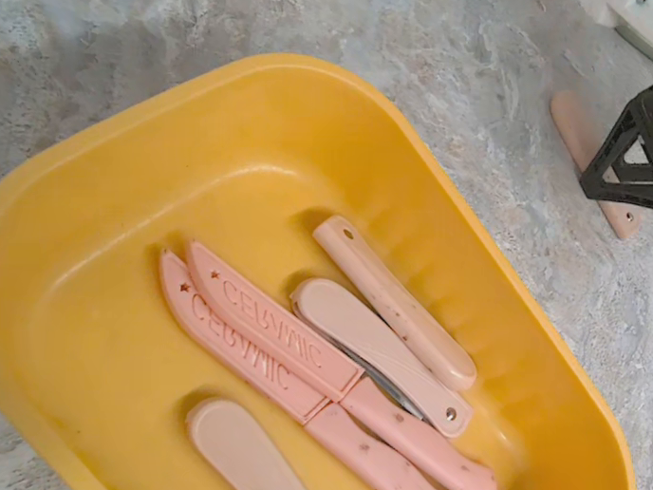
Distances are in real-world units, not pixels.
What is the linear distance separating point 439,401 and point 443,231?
76mm

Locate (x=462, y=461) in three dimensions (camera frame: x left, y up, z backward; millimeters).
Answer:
(-63, -94, -287)

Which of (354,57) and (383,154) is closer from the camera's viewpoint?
(383,154)

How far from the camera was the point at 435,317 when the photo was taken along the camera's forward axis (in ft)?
1.00

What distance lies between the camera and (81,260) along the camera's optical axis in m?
0.27

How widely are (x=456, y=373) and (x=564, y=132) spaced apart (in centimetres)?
17.5

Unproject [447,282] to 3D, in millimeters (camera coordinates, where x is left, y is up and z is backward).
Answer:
(-56, -17, -290)

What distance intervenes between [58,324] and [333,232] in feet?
0.34

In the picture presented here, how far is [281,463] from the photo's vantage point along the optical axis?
0.856ft

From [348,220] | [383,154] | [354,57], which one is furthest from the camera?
[354,57]

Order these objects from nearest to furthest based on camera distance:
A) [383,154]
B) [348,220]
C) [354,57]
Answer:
1. [383,154]
2. [348,220]
3. [354,57]

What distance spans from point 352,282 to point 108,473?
0.369ft

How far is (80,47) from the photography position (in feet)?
0.99

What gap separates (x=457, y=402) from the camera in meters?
0.30

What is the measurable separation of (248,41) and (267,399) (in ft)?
0.51

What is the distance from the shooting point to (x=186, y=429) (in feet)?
0.87

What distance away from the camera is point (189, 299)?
275 mm

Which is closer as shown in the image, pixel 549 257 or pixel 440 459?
pixel 440 459

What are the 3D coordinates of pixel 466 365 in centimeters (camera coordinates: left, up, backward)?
(-6.7, -5.4, -29.8)

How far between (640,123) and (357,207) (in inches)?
5.77

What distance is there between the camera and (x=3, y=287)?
0.790 ft

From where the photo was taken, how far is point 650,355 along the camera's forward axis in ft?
1.18

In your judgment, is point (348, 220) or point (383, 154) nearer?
point (383, 154)
